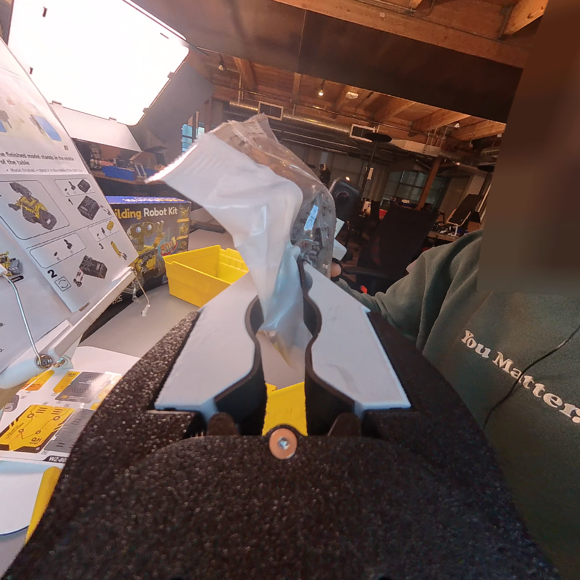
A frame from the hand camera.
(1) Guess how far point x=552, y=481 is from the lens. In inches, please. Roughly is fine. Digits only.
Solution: 9
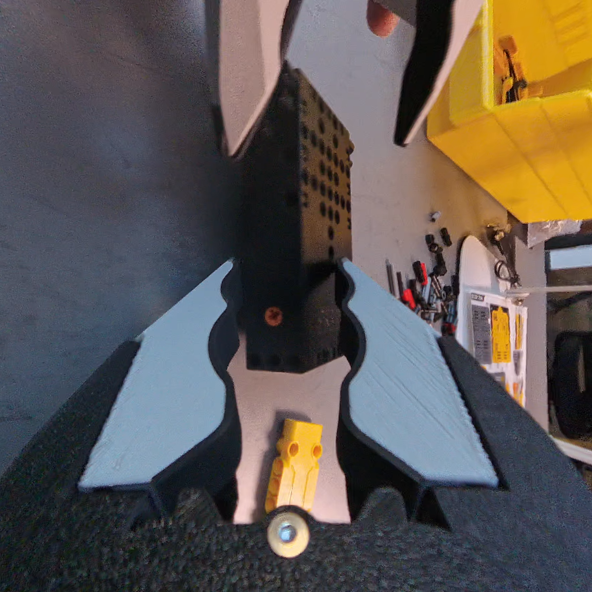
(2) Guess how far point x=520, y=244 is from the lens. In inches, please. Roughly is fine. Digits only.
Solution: 19
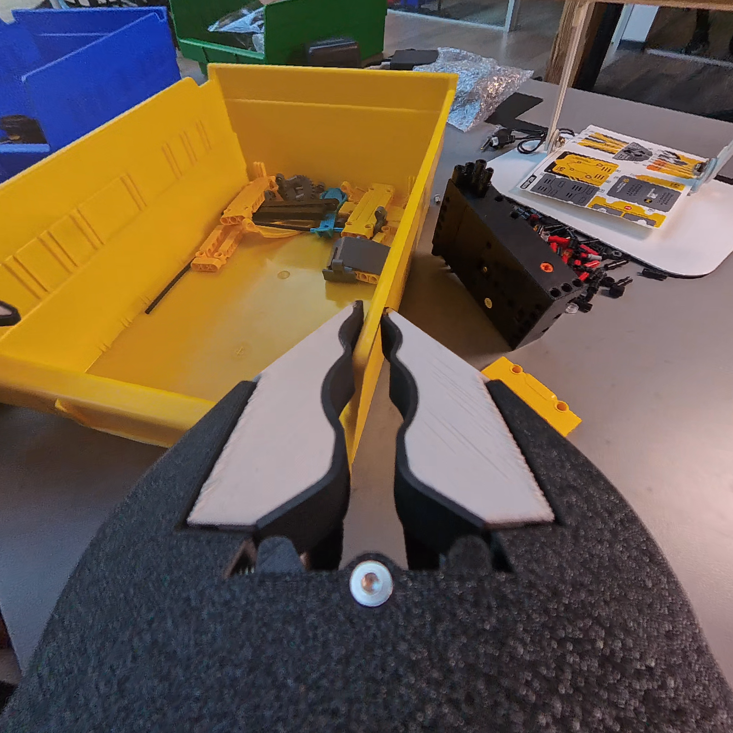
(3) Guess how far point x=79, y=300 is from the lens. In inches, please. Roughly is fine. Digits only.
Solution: 9
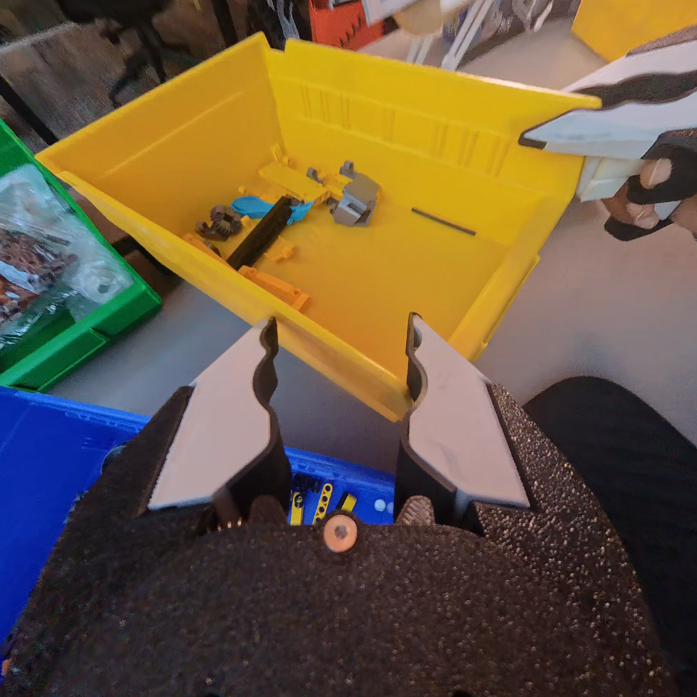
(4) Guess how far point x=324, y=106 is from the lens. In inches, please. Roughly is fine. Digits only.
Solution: 10
